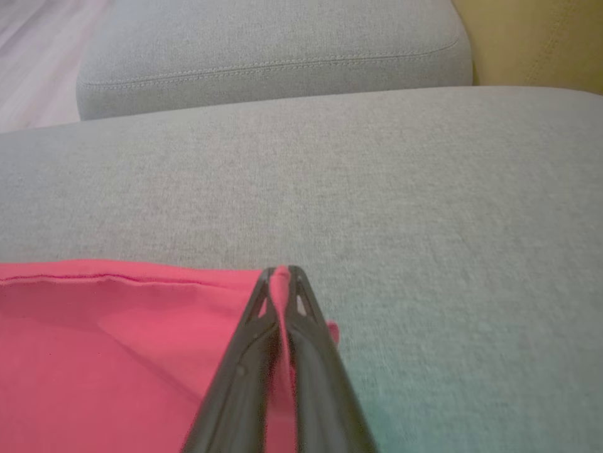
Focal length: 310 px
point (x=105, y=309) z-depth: 15.2 cm
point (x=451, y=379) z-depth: 14.2 cm
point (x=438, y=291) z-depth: 16.7 cm
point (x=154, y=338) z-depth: 14.2 cm
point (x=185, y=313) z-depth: 14.2 cm
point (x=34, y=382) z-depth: 13.7 cm
